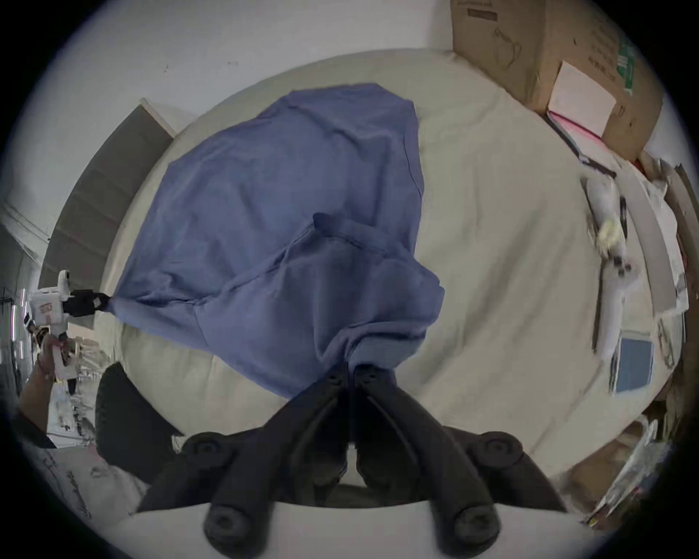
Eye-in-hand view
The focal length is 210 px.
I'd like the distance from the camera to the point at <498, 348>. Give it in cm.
13.3 cm
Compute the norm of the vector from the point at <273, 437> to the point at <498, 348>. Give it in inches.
6.6 in
